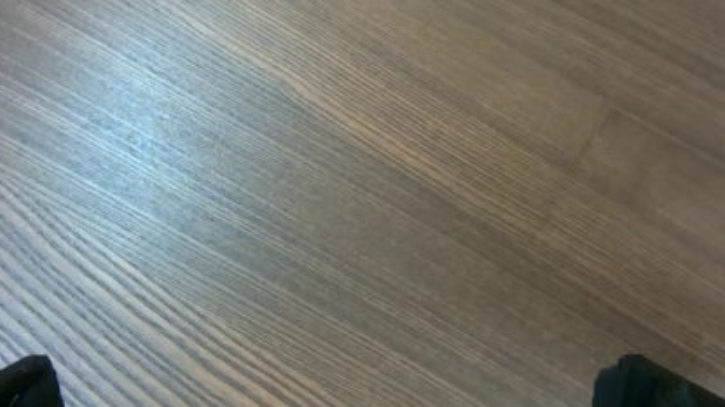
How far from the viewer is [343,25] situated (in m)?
0.330

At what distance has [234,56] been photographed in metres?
0.317

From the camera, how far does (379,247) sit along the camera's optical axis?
303 mm

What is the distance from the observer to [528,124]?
1.076 feet

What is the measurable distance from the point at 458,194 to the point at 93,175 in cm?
19.6

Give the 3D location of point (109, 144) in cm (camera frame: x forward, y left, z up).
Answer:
(29.8, 13.7, 3.2)

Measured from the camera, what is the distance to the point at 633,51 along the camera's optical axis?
34.7cm

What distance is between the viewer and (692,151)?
13.22 inches

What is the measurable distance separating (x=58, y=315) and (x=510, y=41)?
0.956ft

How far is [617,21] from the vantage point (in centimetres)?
35.1

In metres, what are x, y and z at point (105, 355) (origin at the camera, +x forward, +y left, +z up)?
(0.276, 0.127, -0.075)

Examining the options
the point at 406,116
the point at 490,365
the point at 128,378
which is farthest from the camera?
the point at 406,116

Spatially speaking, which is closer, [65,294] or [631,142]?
[65,294]

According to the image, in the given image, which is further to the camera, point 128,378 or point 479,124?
point 479,124

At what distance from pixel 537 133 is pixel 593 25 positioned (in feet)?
0.272

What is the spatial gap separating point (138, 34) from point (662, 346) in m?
0.334

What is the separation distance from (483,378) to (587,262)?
0.085 m

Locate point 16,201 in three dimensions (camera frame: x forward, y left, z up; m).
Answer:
(0.287, 0.180, 0.001)

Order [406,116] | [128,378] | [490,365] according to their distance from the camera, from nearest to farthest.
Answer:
[128,378] → [490,365] → [406,116]

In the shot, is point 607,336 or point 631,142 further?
point 631,142

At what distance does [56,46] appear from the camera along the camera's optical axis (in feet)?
1.008

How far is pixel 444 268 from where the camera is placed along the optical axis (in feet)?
0.998

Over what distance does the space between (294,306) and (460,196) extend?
0.107 metres
